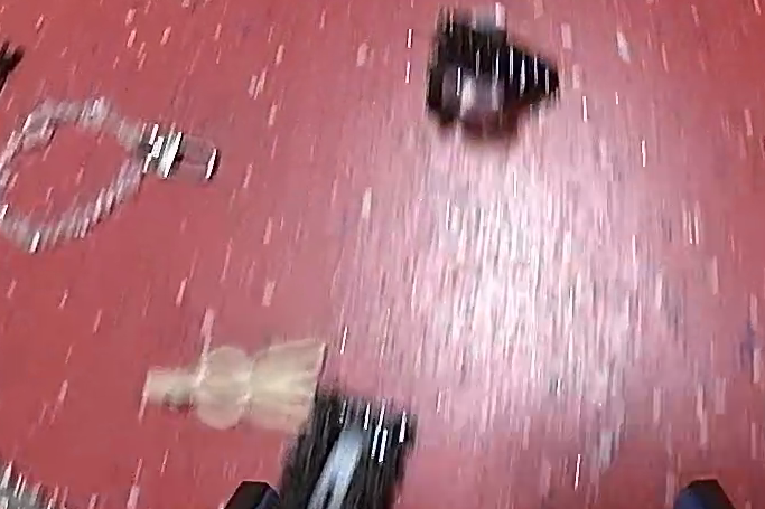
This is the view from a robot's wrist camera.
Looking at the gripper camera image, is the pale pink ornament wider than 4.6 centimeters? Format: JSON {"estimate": false}
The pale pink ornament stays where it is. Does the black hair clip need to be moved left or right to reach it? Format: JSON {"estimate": "left"}
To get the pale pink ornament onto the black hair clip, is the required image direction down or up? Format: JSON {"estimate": "up"}
